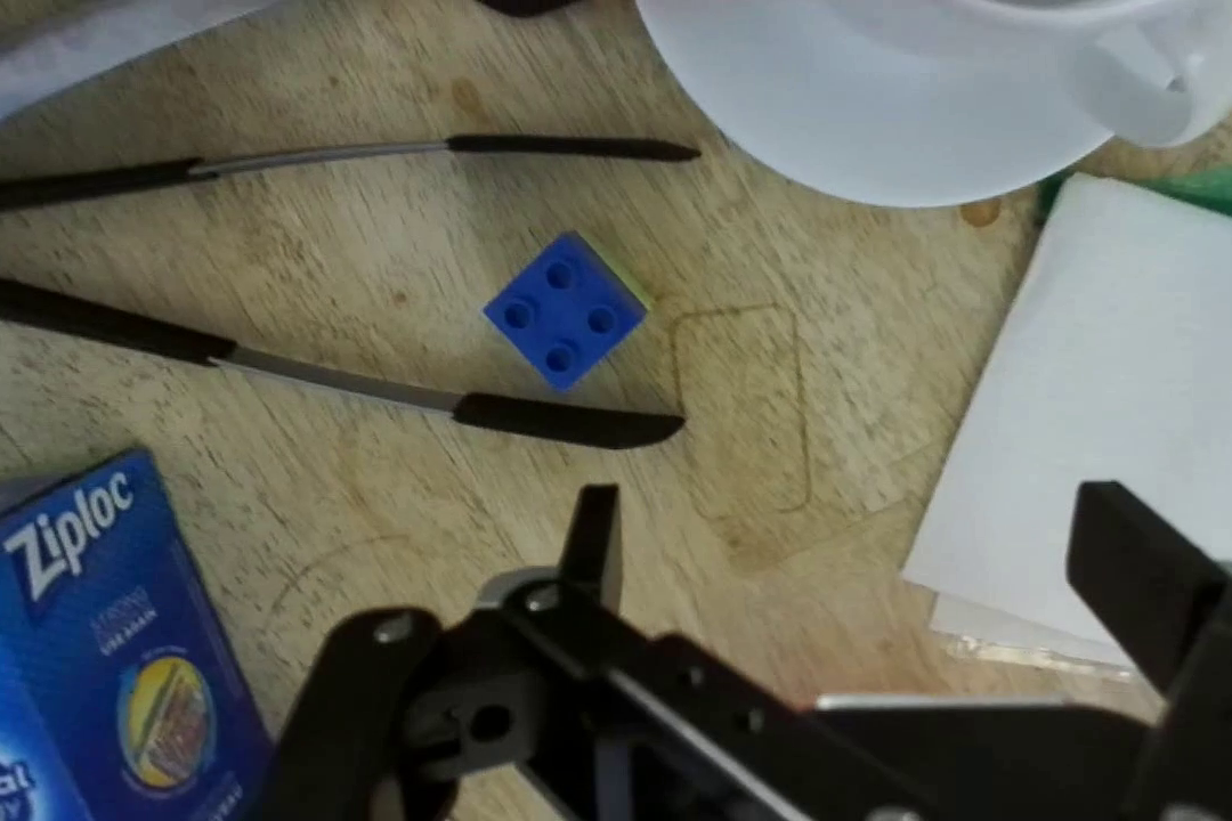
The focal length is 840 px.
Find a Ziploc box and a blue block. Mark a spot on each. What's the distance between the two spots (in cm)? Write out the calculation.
Ziploc box: pixel (106, 725), depth ≈ 23.9 cm
Blue block: pixel (568, 309), depth ≈ 22.7 cm
Gap across the image ≈ 17.8 cm
Depth gap = 23.9 - 22.7 = 1.2 cm
Straight-line distance = √(gap across the image² + depth gap²) = √(17.8² + 1.2²) = 17.8 cm
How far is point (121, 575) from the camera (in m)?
0.260
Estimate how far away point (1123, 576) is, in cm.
14.1
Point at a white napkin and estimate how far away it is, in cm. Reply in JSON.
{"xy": [1197, 378], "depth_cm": 26.5}
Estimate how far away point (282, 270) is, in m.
0.269
